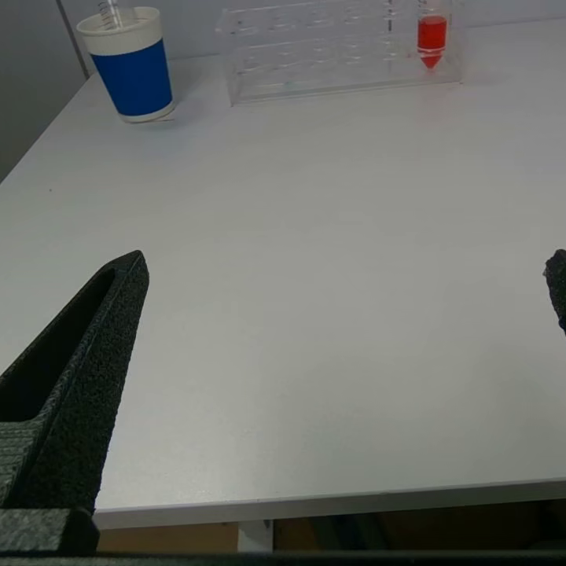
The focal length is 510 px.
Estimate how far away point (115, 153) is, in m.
0.481
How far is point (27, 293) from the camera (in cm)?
34.2
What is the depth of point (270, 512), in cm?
22.7
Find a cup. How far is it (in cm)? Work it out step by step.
Location: (126, 48)
Endpoints: (99, 72), (166, 60)
Apparent size = √((166 - 99)² + (72 - 60)²) = 68 px
True size ≈ 6.5 cm
Distance from the camera = focal length × true size / apparent size = 510 × 6.5 / 68 = 48.8 cm
